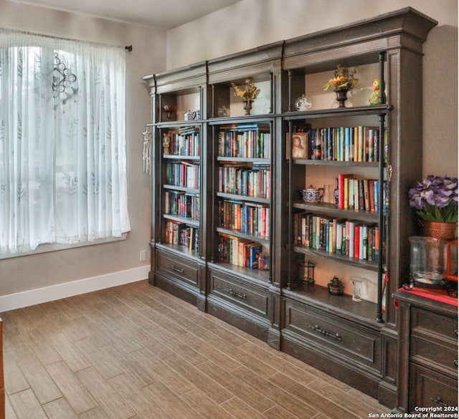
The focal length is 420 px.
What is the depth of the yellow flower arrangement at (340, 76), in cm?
274.6
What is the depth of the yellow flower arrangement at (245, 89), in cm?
343.2
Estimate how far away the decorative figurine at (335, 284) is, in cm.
295.9
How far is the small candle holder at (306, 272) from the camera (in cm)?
320.7
